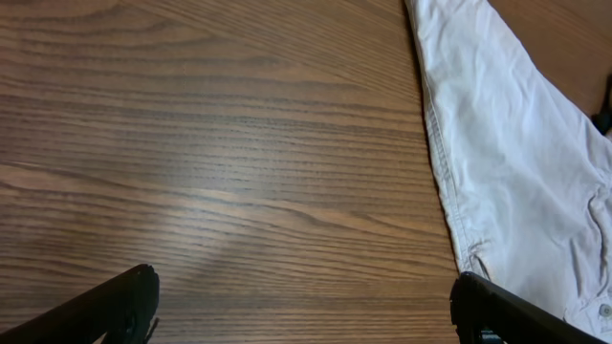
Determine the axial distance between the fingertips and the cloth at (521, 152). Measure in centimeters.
29.5
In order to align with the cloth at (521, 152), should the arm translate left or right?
right
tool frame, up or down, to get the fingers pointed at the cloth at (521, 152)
down
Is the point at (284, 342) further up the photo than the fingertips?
no
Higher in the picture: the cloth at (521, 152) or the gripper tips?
the cloth at (521, 152)
